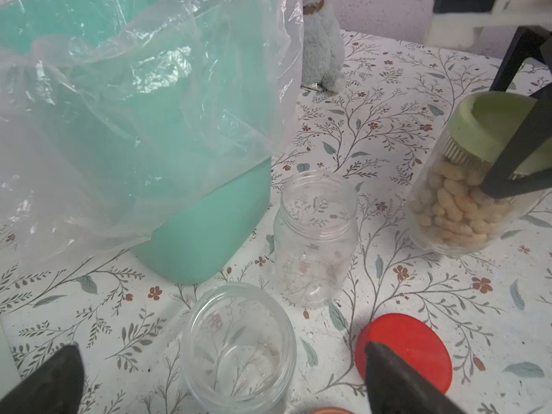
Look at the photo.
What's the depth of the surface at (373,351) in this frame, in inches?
3.8 in
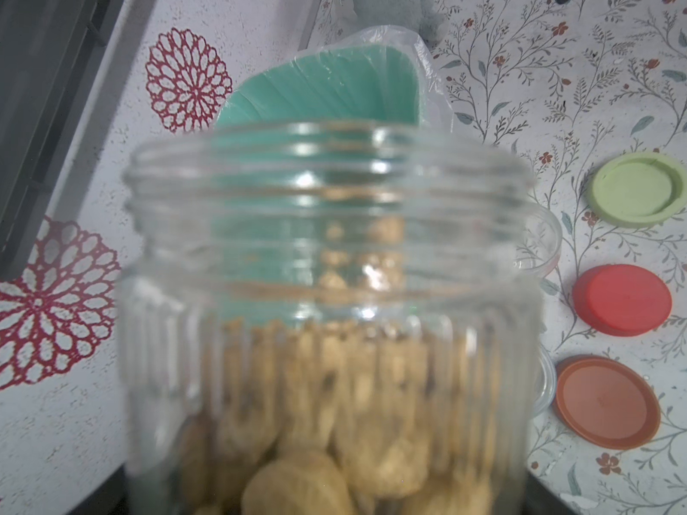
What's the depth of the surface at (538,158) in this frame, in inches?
15.5 in
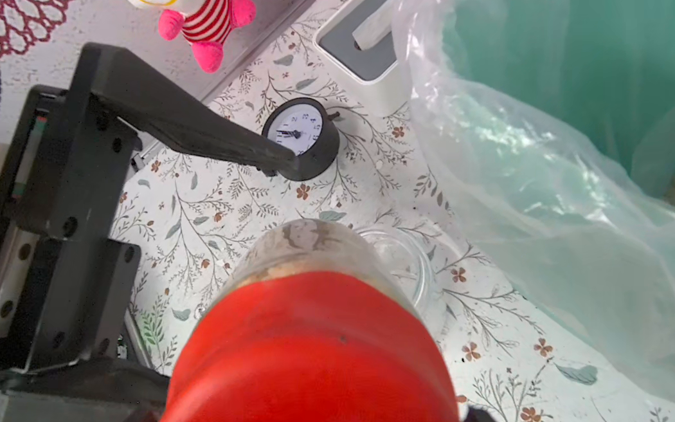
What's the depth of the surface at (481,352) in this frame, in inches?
14.8 in
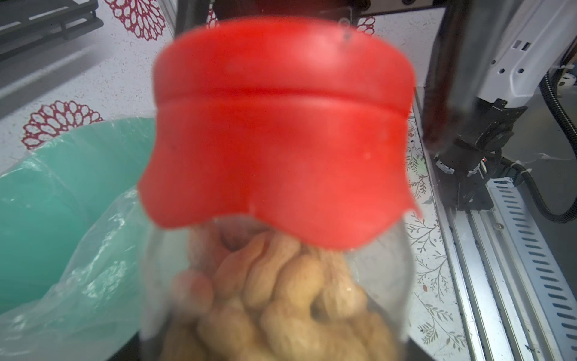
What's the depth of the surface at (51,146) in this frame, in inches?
9.8 in
